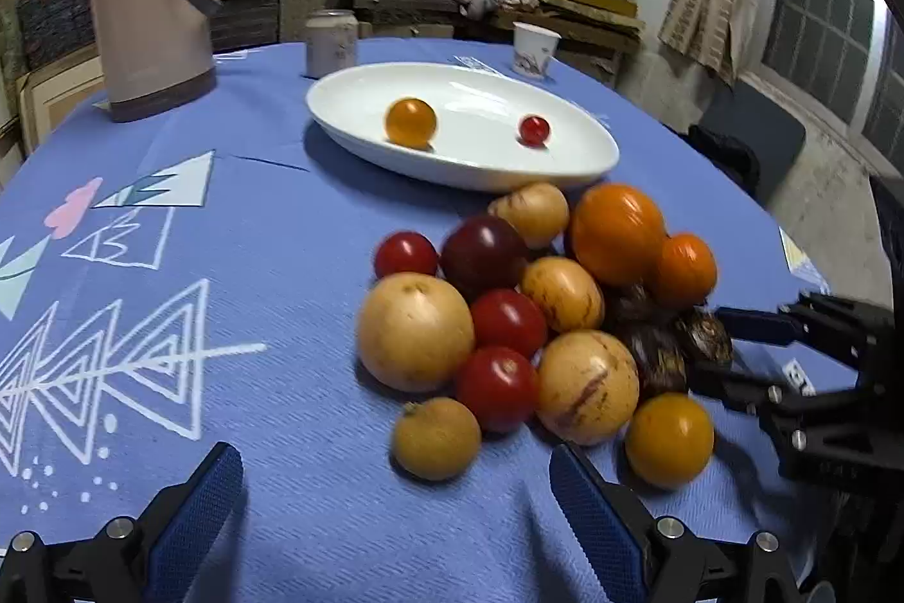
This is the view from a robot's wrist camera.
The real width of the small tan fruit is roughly 2.8 cm.
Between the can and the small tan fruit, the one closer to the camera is the small tan fruit.
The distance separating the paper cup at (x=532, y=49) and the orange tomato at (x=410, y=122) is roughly 40.3 cm.
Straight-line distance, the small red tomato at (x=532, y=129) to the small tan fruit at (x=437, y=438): 27.6 cm.
